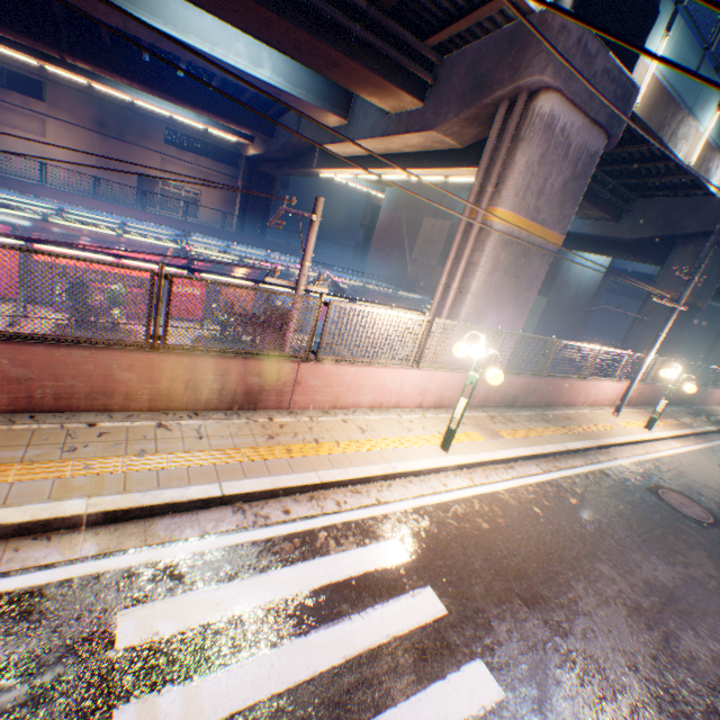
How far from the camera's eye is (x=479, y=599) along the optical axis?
4395 millimetres

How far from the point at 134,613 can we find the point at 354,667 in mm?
2058

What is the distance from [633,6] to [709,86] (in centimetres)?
989

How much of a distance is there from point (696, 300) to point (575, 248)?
22.5ft

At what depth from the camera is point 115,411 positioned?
538cm

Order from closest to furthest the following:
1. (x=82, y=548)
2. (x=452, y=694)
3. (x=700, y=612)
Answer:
1. (x=452, y=694)
2. (x=82, y=548)
3. (x=700, y=612)

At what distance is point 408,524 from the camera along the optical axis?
5.25 m

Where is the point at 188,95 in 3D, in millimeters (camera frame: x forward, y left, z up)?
(21453, 10224, 15788)

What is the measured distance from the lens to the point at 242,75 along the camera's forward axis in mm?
13883

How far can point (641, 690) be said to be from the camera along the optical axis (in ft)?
12.7

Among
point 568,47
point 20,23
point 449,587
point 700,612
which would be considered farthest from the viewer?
point 20,23

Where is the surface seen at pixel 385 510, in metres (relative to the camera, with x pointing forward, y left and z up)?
(5.40, -0.38, -2.25)

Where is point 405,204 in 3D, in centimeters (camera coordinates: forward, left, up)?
(2852, -361, 1234)

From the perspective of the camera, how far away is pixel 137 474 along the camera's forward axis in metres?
4.45

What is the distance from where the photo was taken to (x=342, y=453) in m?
6.08

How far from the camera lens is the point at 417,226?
27.1 m

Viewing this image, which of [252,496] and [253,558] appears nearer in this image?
[253,558]

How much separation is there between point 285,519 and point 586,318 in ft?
130

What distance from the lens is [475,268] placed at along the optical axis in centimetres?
1023

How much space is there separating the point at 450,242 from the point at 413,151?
11.0 m

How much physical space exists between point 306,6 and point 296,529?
1203cm

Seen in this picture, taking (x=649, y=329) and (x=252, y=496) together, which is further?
(x=649, y=329)
